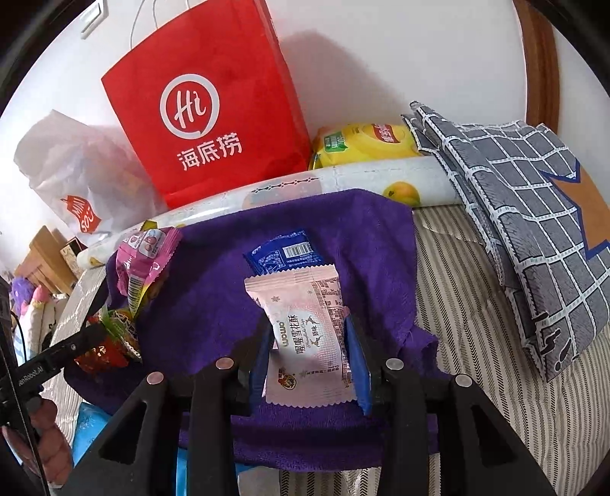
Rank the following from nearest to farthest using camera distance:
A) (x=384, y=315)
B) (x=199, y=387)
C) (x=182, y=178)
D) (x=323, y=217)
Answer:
(x=199, y=387), (x=384, y=315), (x=323, y=217), (x=182, y=178)

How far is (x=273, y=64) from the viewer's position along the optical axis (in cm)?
16.6

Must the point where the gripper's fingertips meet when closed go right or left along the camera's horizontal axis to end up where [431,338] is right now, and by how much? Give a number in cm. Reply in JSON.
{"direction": "right", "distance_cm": 6.1}

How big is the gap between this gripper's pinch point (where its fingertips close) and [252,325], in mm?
64

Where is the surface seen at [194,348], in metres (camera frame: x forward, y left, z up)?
(0.167, 0.096, -0.073)

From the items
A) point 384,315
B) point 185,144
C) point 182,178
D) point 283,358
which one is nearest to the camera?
point 283,358

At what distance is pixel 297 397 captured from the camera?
103 mm

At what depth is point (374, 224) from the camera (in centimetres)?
17.9

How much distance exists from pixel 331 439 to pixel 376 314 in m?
0.079

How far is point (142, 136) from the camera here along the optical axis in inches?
8.64

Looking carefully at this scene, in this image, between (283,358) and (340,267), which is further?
(340,267)

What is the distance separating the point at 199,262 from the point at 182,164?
13.8 cm

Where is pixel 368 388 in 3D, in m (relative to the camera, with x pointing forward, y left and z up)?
(0.067, -0.019, -0.042)

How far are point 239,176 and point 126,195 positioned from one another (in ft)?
0.667

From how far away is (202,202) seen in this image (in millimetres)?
248

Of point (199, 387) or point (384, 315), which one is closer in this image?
point (199, 387)

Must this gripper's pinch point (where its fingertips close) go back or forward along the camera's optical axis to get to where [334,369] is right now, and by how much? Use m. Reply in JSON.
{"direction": "back", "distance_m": 0.025}

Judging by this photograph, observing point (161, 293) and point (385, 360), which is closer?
point (385, 360)

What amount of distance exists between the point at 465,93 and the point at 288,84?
0.304m

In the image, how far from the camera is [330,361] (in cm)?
10.3

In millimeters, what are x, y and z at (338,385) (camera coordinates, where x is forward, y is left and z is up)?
(103, -14, -62)

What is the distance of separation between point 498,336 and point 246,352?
16.7 cm

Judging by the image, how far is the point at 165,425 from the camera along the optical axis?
0.048 m

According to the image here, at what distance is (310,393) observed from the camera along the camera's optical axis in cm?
10.3

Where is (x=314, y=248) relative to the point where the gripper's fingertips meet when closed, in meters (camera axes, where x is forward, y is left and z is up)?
(0.070, -0.002, 0.046)

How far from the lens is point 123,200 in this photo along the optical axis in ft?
0.904

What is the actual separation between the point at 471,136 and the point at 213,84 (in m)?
0.302
